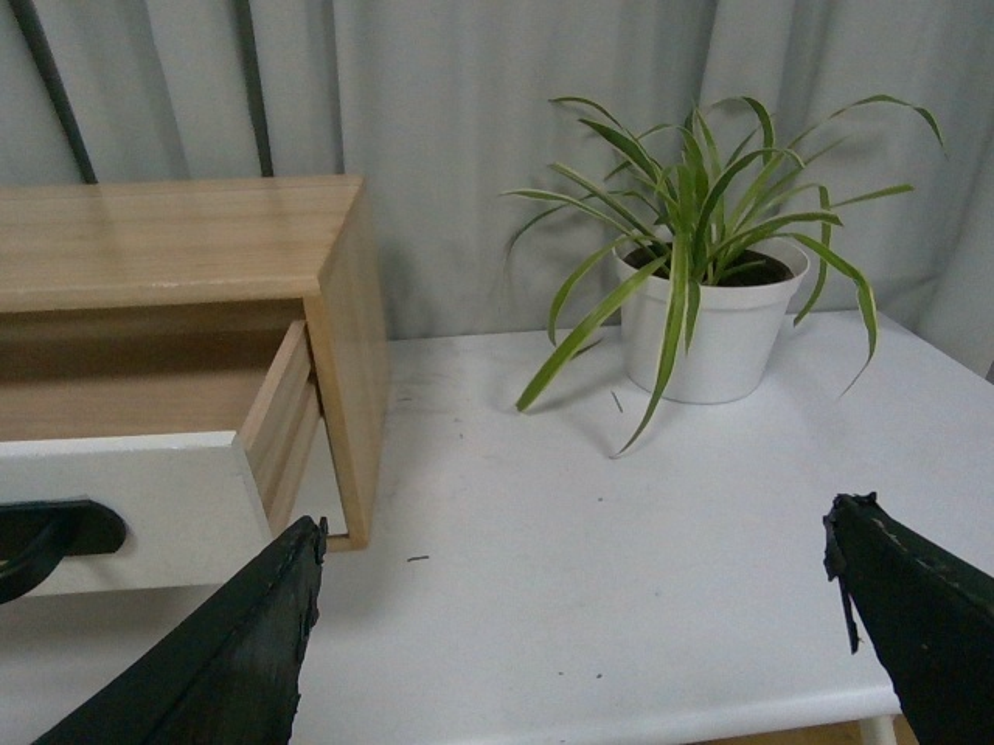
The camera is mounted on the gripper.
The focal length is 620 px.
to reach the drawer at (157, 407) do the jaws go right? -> no
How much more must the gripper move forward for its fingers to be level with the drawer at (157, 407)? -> 0.240 m
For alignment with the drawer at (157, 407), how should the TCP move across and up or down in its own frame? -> 0.217 m left, then 0.133 m down
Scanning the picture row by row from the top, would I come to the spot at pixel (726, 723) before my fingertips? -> no
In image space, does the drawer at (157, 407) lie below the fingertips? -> no
